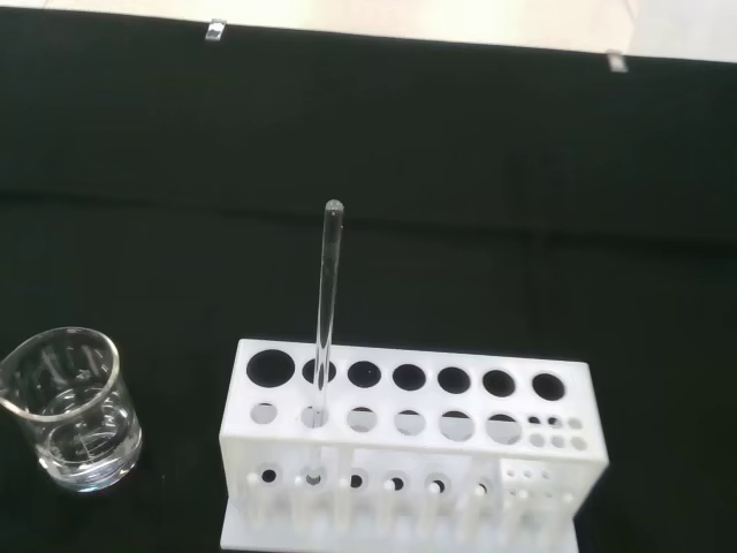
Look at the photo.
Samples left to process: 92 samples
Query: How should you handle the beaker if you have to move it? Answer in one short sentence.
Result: Grip it gently and keep it upright, since it's glass and could break.
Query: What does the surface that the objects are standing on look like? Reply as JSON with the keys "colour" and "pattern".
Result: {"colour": "black", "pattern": "plain"}
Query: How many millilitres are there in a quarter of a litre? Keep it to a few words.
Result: 250 millilitres
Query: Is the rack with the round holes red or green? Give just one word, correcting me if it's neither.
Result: White
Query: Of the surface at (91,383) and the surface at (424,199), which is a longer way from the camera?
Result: The surface at (424,199)
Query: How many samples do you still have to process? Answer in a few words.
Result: 92 samples
